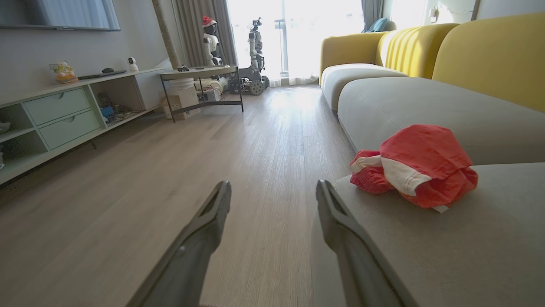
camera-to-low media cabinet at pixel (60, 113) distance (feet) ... 4
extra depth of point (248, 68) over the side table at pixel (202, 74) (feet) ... 4
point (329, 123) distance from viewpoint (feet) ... 6
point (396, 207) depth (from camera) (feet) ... 1
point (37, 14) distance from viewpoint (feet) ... 5
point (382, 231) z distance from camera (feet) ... 1
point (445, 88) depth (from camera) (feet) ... 3
